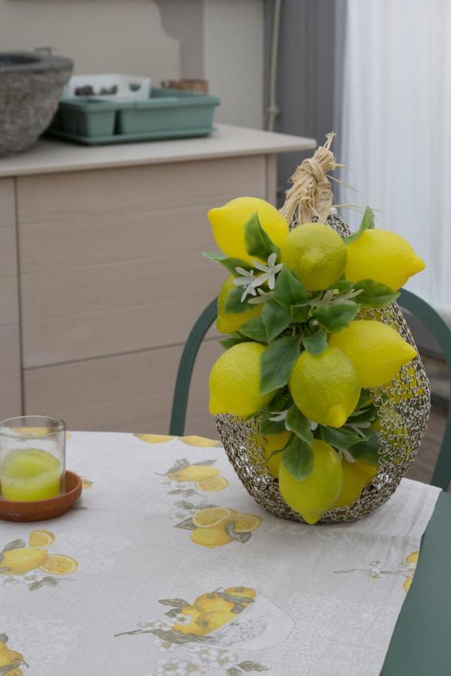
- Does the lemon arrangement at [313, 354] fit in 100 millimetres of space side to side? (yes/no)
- no
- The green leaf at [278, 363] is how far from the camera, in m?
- around 1.483 metres
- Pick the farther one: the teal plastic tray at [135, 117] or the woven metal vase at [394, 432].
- the teal plastic tray
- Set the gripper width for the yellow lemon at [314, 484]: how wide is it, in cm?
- around 6.8 centimetres
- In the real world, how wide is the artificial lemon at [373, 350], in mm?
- around 67 millimetres
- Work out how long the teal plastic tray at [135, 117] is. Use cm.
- around 36.7 centimetres
